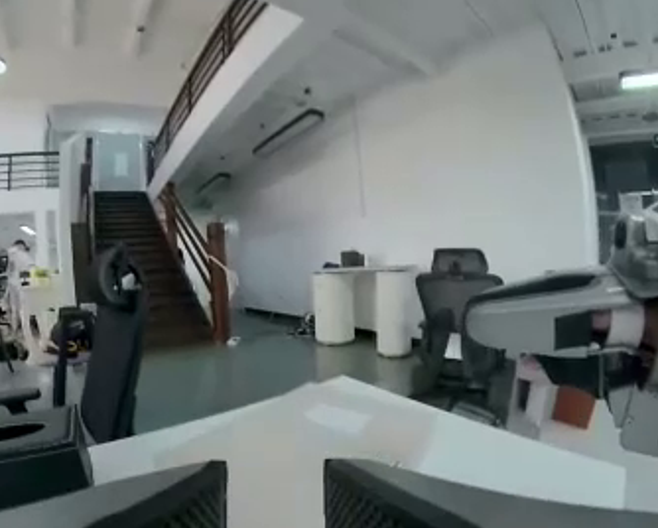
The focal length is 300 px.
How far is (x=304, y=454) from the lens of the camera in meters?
0.30

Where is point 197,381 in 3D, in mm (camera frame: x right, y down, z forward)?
(-981, 881, 1977)

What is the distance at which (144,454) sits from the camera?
13.01 inches

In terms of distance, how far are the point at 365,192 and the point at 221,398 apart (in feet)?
8.03

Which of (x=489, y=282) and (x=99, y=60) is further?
(x=99, y=60)

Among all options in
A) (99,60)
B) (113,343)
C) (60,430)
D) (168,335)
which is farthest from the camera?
(99,60)

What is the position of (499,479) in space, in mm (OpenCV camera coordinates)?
(241, 272, 316)

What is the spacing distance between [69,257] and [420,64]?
3378 millimetres

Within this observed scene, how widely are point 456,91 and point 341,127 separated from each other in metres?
1.33

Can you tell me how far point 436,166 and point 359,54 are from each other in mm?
1167

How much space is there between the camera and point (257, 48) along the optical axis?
2.16m

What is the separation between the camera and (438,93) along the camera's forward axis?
2.51 metres

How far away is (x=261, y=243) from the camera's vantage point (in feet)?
15.57

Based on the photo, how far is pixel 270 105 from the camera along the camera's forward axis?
10.420 feet

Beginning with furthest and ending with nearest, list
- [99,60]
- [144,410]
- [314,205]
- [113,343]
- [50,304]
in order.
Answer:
[99,60] → [314,205] → [50,304] → [144,410] → [113,343]

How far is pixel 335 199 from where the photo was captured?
3.50 metres

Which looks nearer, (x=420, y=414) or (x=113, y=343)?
(x=420, y=414)

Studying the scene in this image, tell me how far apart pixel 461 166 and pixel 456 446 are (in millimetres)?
2475

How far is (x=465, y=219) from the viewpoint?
2.45 metres

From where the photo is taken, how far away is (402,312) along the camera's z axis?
2460 mm

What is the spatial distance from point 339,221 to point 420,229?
1.02 metres

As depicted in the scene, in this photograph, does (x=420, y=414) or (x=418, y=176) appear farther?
(x=418, y=176)

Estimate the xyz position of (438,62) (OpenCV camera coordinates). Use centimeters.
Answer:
(101.0, -179.8, 246.0)
